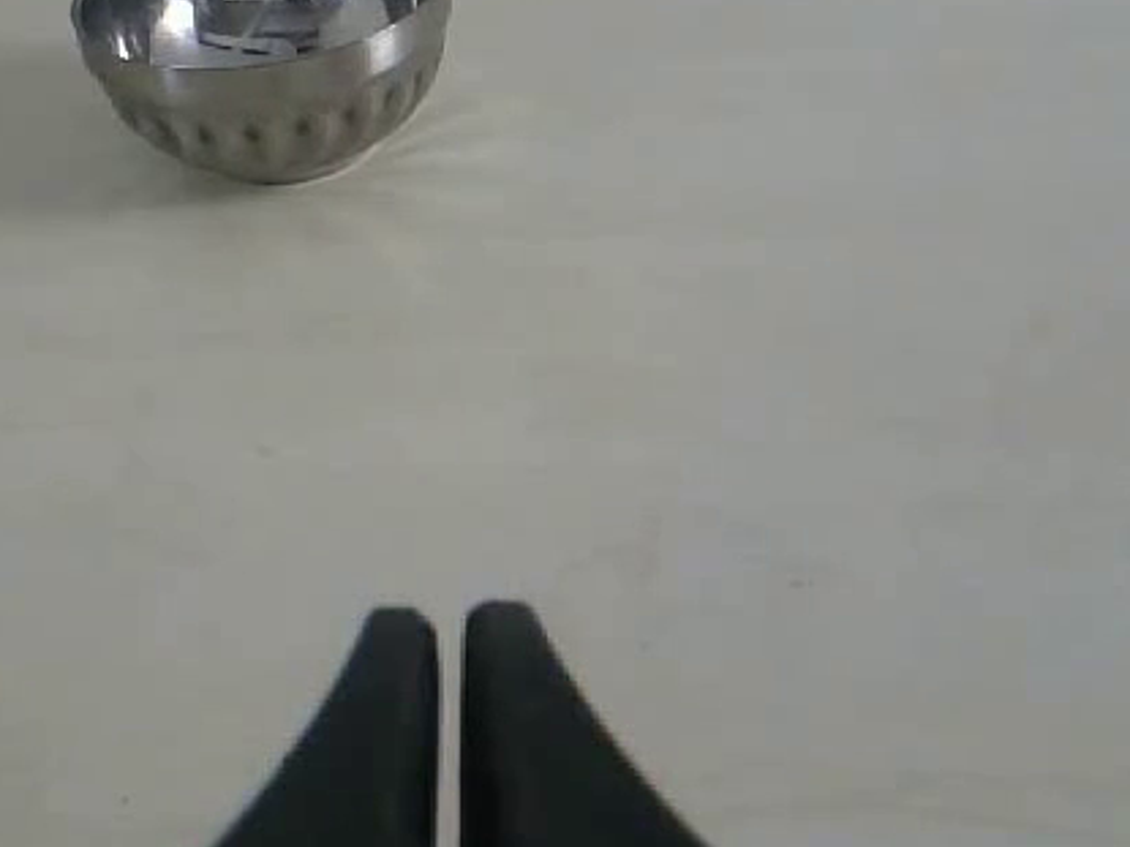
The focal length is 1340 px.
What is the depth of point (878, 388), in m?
0.384
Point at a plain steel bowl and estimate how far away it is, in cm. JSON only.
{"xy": [281, 72], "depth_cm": 43.6}
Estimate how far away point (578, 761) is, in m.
0.088
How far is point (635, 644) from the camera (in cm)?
31.8
